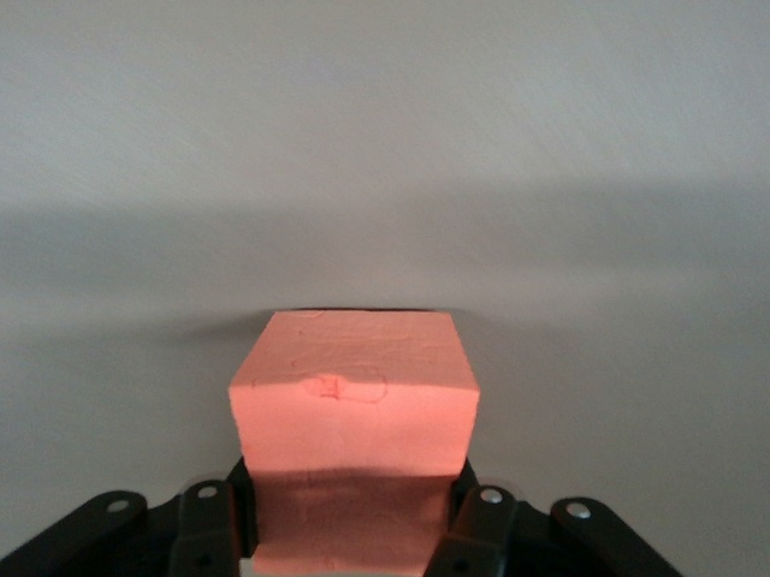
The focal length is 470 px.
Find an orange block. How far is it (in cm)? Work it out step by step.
Position in the image: (354, 403)
Edge pixels: (241, 440), (468, 444)
Apparent size = √((468 - 241)² + (444 - 440)²) = 227 px
Real size ≈ 5.8 cm
Distance = focal length · real size / apparent size = 470 · 5.8 / 227 = 12.0 cm
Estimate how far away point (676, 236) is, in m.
0.171
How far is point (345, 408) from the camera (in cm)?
11.4
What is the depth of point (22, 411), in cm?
18.2
